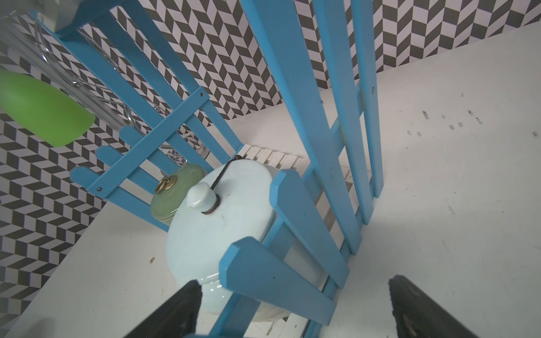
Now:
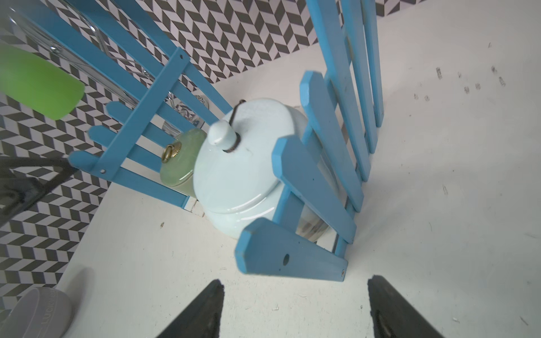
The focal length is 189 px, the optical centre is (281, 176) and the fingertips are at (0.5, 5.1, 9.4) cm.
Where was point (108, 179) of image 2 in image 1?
[102, 197]
